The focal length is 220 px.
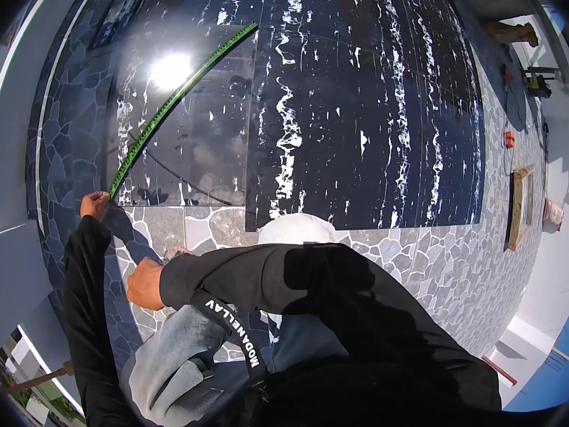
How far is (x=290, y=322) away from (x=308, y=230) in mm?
160

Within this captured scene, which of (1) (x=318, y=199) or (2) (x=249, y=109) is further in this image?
(1) (x=318, y=199)

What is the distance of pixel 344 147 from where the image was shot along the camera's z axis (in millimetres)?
589

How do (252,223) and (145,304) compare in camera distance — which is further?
(252,223)

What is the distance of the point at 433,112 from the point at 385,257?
59.8cm

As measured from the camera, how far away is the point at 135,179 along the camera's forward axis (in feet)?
1.570

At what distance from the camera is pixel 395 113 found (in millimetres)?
608

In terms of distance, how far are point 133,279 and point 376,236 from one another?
26.87 inches

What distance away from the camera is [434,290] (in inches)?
33.28

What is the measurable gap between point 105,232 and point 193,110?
0.362m

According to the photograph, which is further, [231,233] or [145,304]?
[231,233]

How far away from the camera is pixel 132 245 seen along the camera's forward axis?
1.700 feet

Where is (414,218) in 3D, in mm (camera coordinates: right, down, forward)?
(479, 19, 707)

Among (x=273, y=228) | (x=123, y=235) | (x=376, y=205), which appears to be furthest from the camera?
(x=376, y=205)

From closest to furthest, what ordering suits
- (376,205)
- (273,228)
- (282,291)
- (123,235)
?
(282,291) → (273,228) → (123,235) → (376,205)

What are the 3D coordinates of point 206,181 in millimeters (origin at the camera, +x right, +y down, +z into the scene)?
(-198, -82, 529)

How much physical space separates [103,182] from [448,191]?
48.30 inches

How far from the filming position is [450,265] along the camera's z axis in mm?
847

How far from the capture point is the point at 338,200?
2.030 feet

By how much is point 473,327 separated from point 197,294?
226.9 cm

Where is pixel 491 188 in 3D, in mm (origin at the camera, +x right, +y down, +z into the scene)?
(1223, -148, 856)

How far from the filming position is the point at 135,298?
27.3 centimetres

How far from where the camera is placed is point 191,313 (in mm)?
366
